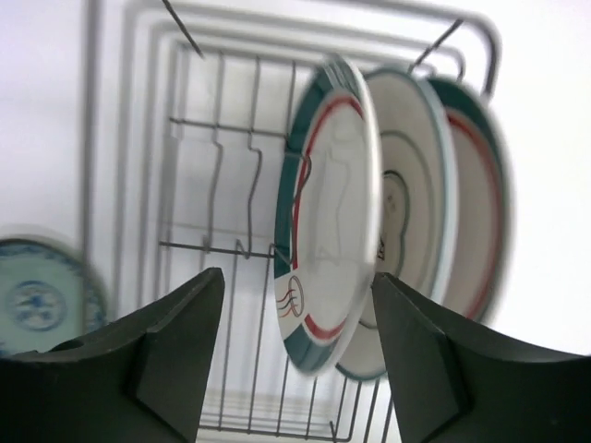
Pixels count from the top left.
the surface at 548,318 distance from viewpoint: 380 mm
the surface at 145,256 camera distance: 352 mm
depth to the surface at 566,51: 328 mm
